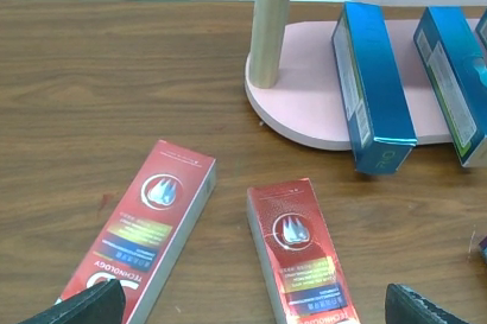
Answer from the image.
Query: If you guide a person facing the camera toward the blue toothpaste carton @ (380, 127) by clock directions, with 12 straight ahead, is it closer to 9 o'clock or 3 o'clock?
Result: 9 o'clock
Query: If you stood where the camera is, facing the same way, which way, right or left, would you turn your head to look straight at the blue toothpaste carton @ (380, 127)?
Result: right
